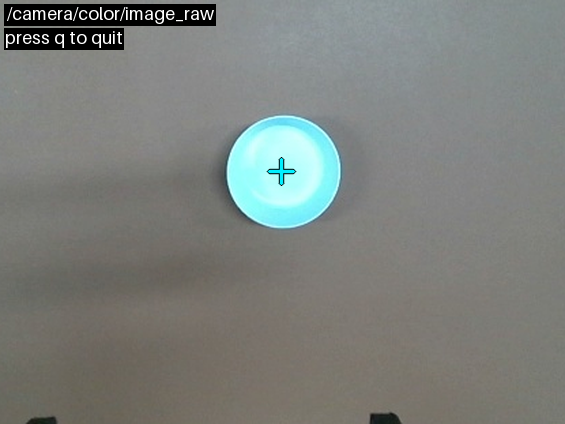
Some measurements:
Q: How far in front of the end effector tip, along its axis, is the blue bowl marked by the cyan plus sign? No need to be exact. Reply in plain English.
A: That'd be 0.44 m.
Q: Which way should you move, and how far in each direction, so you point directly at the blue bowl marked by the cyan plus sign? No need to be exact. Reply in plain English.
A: Shift it 0.05 m to the right and 0.08 m up.
